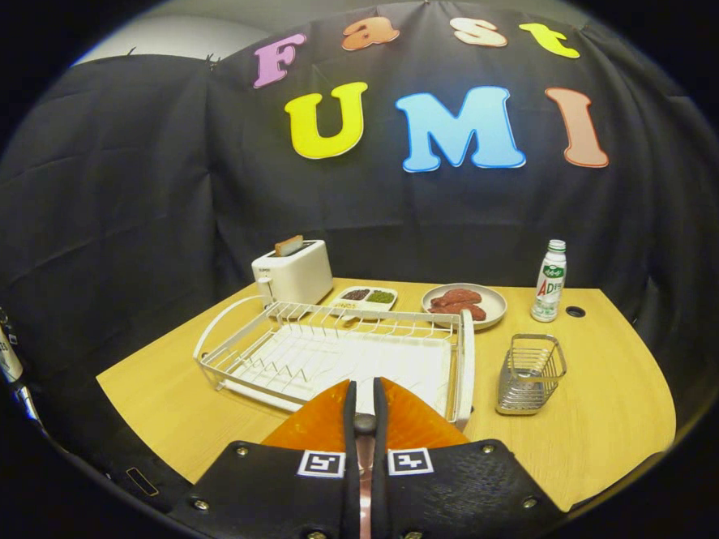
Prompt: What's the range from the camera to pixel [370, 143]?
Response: It's roughly 71.0 cm from the lens.

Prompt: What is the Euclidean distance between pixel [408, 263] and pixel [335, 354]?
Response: Estimated: 43.7 cm.

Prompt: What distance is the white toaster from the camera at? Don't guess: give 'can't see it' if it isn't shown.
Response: Its depth is about 60.3 cm.

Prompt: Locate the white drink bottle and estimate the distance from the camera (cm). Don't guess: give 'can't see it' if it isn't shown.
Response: [550, 282], 44.2 cm

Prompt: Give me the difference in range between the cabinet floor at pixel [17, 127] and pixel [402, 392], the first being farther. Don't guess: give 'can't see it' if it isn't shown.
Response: can't see it

